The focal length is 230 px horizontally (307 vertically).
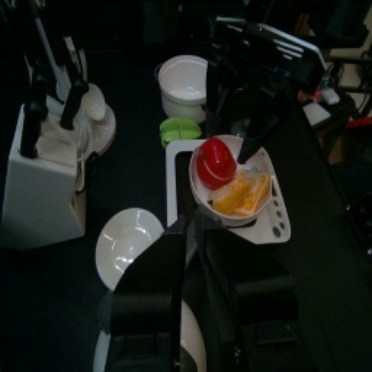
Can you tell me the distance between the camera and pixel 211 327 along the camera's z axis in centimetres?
27.9

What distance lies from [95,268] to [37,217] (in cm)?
8.7

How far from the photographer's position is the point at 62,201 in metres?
0.275

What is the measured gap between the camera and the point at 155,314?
70 mm

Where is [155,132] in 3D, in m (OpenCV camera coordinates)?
(-0.058, -0.077, 0.430)

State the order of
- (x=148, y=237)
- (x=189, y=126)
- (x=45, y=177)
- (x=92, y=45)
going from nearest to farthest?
(x=45, y=177)
(x=148, y=237)
(x=189, y=126)
(x=92, y=45)

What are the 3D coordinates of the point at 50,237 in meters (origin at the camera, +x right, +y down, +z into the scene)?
(-0.185, 0.051, 0.306)

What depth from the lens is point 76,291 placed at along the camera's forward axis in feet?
0.962

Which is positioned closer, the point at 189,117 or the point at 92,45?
the point at 189,117

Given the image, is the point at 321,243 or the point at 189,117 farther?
the point at 189,117

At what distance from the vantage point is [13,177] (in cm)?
24.1

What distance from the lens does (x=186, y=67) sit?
453 mm

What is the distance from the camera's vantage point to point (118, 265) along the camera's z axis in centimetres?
30.4

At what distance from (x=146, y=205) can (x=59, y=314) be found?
0.512ft

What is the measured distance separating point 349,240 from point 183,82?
1.168ft

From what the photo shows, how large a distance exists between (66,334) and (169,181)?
0.202 metres

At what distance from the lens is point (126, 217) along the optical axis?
335mm
